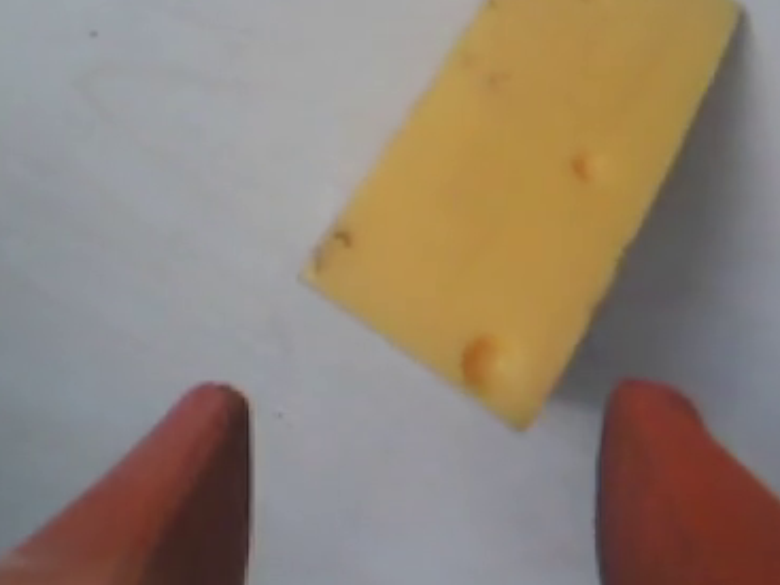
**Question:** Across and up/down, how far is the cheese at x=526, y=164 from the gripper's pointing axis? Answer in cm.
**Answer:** Right by 1.2 centimetres, up by 2.8 centimetres

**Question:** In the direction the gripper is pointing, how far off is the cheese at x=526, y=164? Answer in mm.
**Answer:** 23 millimetres

